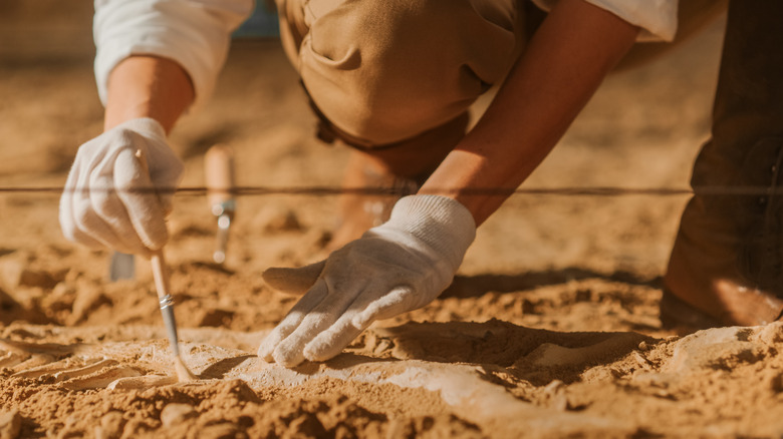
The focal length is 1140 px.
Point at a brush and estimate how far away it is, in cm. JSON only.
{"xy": [166, 300], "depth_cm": 92.0}
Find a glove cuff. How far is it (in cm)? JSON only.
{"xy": [436, 224], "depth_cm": 92.7}
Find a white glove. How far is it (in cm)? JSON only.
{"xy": [370, 280], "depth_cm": 89.7}
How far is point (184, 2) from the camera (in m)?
1.08
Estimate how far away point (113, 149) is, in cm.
93.7
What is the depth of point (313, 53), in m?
1.03
